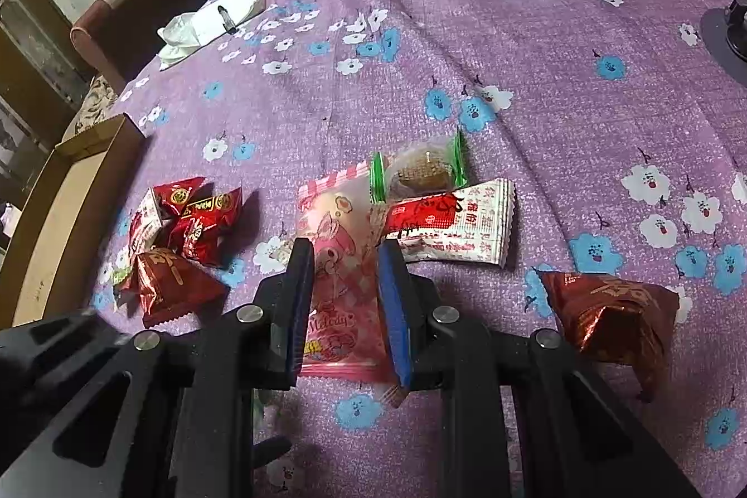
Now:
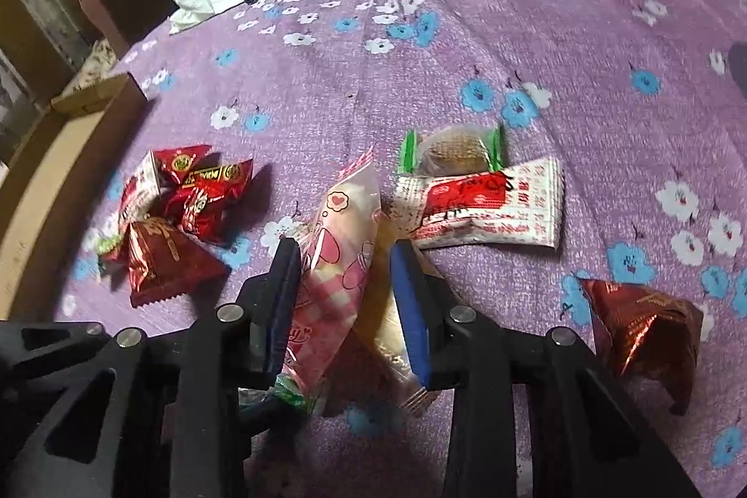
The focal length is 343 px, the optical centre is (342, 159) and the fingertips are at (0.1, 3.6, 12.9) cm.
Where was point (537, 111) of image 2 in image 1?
[493, 114]
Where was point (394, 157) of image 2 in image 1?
[365, 174]
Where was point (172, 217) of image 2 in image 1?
[175, 247]
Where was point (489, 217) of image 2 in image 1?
[438, 236]
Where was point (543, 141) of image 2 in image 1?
[498, 144]
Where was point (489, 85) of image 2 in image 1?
[446, 94]
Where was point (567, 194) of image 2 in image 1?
[523, 197]
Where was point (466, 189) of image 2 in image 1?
[419, 210]
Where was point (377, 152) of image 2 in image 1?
[350, 170]
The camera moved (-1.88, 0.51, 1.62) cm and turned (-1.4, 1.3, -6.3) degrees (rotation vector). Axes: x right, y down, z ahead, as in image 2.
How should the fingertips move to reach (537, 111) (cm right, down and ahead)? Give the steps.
Match in image 1: (493, 114)
Lens distortion: too large to triangulate
Estimated depth ≈ 14.2 cm
Right of the camera ≈ 9.2 cm
Down from the camera ≈ -2.2 cm
From the fingertips = (right, down, depth) - fingertips = (9.2, -2.2, 14.2) - (0.1, 3.6, 12.9) = (9.1, -5.8, 1.3) cm
Between the fingers? no
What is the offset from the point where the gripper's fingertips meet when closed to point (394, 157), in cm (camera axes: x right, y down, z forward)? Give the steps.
Match in image 1: (365, 174)
Lens distortion: small
Without the rotation = (365, 174) rotated by (1.4, -1.3, 6.3) degrees = (356, 168)
Disparity in x = 356 - 394 = -38 px
Pixels from centre = 356 - 342 = 14 px
Depth = (focal length · move right - pixels from centre · move ahead) / disparity = (343 · (-1.88) - 14 · 1.62) / (-38) = (-644.84 - 22.68) / (-38) = -667.52 / (-38) = 17.6 cm
Right of the camera = (x - centre x) · depth / focal length = (394 - 342) · 17.6 / 343 = 2.7 cm
Down from the camera = (y - centre y) · depth / focal length = (157 - 159) · 17.6 / 343 = -0.1 cm
From the fingertips = (right, down, depth) - fingertips = (2.7, -0.1, 17.6) - (0.1, 3.6, 12.9) = (2.6, -3.7, 4.7) cm
Between the fingers? no
